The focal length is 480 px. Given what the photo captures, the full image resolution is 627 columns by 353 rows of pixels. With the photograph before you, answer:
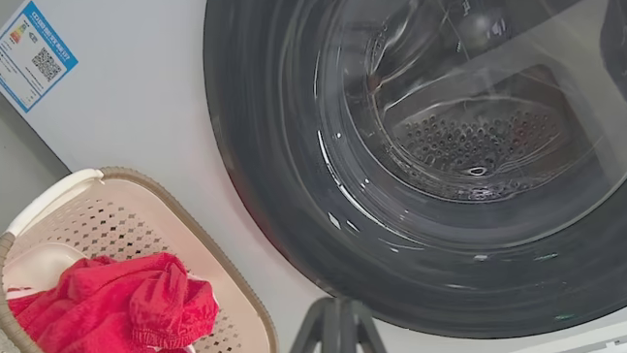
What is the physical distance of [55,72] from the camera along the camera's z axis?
499 millimetres

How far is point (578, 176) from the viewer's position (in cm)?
42.7

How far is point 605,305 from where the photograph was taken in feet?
1.33

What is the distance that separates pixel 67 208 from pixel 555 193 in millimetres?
450

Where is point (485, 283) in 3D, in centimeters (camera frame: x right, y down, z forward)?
(16.9, 10.4, 44.3)

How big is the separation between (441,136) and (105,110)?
0.33m

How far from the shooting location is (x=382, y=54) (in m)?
0.45

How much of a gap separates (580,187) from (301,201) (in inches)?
10.25

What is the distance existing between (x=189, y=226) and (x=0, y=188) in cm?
19.2

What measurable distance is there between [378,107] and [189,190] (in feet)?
0.70

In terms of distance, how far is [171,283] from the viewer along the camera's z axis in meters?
0.45

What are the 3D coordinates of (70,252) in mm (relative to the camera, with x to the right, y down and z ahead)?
(-252, 80, 501)

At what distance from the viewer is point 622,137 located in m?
0.40

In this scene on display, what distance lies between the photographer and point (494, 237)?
0.47 m

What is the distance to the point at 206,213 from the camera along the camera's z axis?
51.9 cm

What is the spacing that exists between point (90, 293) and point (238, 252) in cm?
16.0

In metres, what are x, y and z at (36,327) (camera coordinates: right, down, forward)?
(-0.244, 0.132, 0.413)

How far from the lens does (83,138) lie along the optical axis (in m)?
0.52
